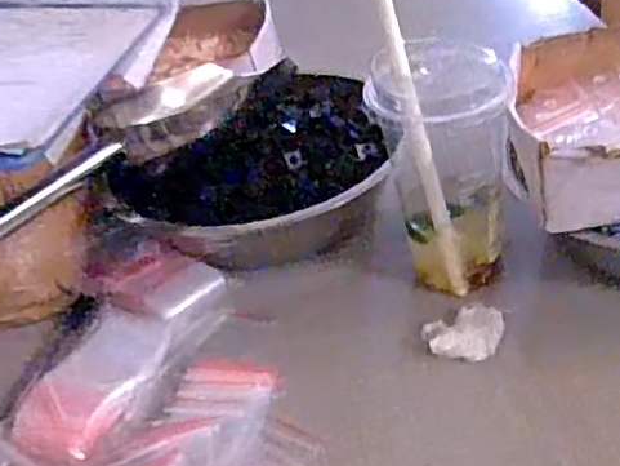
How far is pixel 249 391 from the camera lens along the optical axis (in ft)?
1.68

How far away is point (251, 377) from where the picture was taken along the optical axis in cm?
52.0

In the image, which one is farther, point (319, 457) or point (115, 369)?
point (115, 369)

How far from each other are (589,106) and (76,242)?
0.39m

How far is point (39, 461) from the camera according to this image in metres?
0.48

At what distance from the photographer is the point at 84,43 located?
0.61 m

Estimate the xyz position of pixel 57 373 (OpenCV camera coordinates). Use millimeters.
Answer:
(-155, 88, 527)

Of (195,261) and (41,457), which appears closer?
(41,457)

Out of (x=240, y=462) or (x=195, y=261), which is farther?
(x=195, y=261)

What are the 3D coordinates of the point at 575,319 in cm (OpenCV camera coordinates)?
(17.7, 5.8, 49.9)

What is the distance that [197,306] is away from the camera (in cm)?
57.8

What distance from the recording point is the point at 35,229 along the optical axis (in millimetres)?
594

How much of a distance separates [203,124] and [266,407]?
227 mm

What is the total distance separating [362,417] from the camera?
47.6cm

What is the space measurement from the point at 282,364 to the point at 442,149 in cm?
17.7

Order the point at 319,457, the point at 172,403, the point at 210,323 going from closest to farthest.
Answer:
the point at 319,457
the point at 172,403
the point at 210,323

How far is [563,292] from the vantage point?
51.8 cm

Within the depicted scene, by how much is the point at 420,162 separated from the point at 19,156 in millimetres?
237

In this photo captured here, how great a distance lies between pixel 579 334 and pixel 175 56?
0.54 metres

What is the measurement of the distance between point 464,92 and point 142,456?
0.30 metres

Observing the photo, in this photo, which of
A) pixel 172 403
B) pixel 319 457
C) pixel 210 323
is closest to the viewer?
pixel 319 457

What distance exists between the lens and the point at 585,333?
0.49 metres

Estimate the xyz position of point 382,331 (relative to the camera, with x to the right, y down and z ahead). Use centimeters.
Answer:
(5.0, 6.7, 53.2)
